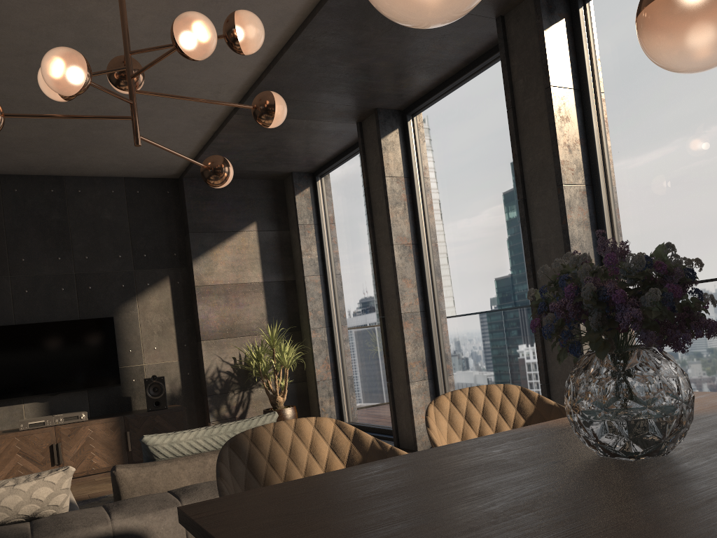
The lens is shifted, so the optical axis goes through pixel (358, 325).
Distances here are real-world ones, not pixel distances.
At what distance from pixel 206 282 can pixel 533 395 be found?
17.6 ft

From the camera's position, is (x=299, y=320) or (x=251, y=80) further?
(x=299, y=320)

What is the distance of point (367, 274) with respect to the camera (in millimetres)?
6387

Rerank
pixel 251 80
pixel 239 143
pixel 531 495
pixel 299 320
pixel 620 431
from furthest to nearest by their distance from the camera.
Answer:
pixel 299 320, pixel 239 143, pixel 251 80, pixel 620 431, pixel 531 495

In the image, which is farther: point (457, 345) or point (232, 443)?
point (457, 345)

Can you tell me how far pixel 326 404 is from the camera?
7047 millimetres

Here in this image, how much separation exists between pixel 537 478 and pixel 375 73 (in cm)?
424

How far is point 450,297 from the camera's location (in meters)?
5.21

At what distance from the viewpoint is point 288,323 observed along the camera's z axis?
7.26 metres

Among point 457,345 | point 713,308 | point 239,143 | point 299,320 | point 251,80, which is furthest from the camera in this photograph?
point 299,320

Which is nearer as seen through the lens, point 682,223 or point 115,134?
point 682,223

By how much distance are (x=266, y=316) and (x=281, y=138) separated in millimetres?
2118

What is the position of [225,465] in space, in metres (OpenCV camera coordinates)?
(-0.33, 0.34, 1.51)

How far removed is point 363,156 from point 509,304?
206 cm

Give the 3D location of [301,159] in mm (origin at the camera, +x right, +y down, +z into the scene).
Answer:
(-611, -1780, 6621)

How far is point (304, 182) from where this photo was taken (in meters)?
7.12

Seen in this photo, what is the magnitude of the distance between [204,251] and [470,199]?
128 inches

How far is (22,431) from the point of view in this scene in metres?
5.61

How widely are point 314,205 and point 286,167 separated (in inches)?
21.6

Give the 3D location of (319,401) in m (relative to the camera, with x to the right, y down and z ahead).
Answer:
(-0.44, 0.86, 7.01)

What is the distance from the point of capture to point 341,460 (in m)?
1.71

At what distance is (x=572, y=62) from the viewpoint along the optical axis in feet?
12.5

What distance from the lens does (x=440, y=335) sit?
5.38m
